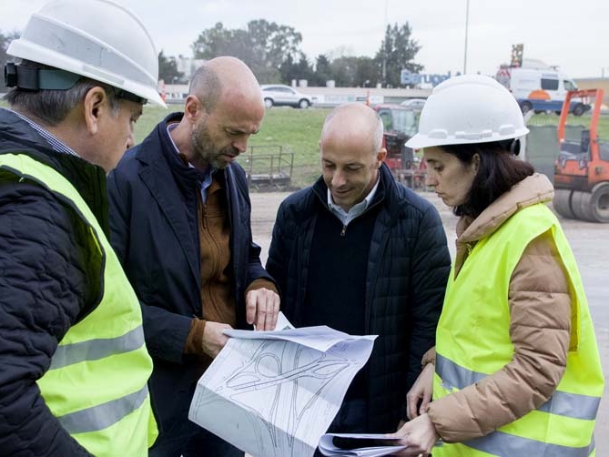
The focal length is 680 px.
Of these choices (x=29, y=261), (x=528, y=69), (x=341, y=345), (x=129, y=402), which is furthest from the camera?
(x=528, y=69)

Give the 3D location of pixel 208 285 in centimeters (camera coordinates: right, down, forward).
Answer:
(-37, 22, 263)

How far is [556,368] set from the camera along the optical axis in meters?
1.92

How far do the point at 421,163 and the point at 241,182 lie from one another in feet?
44.3

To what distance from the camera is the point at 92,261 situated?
1.34 m

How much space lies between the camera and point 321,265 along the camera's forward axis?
2.79 m

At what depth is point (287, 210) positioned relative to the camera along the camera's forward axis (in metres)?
2.91

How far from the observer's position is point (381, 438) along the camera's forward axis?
6.93 feet

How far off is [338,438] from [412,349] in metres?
0.46

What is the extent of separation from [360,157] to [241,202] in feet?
1.74

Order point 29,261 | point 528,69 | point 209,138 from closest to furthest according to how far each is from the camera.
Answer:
1. point 29,261
2. point 209,138
3. point 528,69

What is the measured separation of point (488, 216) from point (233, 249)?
1.02m

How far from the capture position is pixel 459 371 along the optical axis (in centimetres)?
213

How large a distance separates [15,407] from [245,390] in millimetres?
1005

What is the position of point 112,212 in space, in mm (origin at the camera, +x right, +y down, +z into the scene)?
(-685, -57, 2430)

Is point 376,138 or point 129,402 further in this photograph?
point 376,138

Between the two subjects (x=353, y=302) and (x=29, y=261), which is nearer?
(x=29, y=261)

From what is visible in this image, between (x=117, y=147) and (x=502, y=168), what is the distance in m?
1.19

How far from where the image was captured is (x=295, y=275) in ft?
9.34

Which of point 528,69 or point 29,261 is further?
point 528,69

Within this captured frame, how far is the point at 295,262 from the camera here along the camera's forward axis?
2848mm

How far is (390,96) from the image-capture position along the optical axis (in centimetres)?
4197

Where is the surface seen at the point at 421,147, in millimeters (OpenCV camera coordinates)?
(391, -271, 2289)
